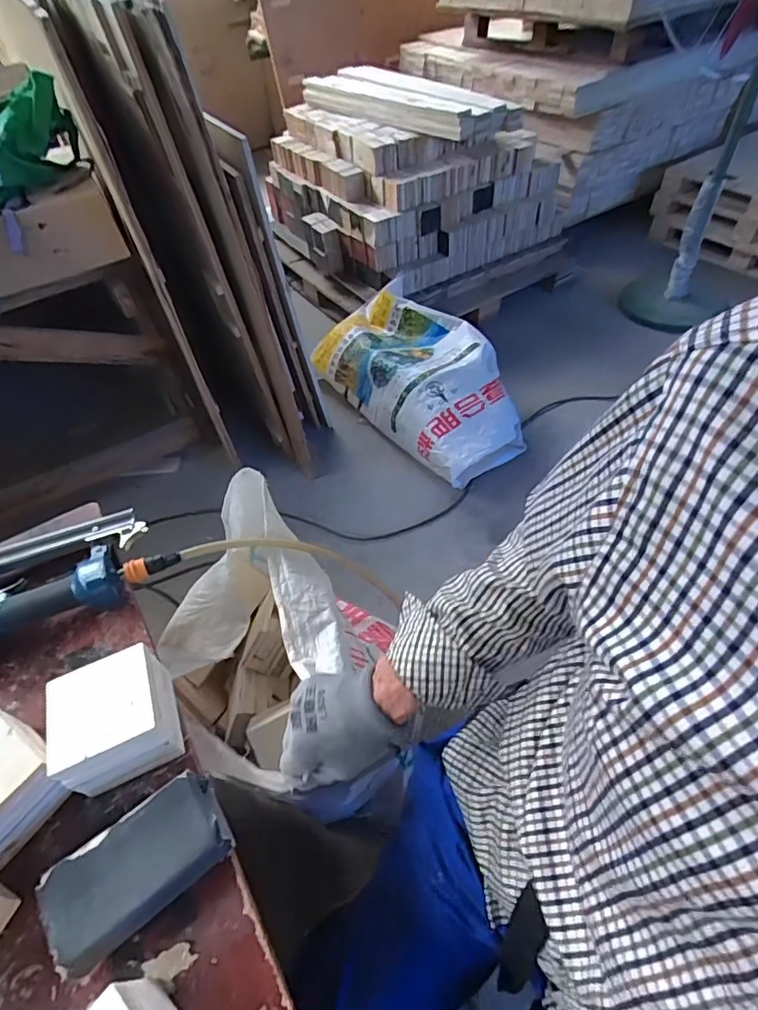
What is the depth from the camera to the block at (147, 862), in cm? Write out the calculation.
Edge pixels: (46, 939), (217, 798)
Actual span across the view: about 18.8 cm
Span in pixels = sqrt((217 - 46)^2 + (939 - 798)^2) = 222 px
Focal length: about 510 px
Depth = focal length * actual span / span in pixels = 510 * 18.8 / 222 = 43.2 cm
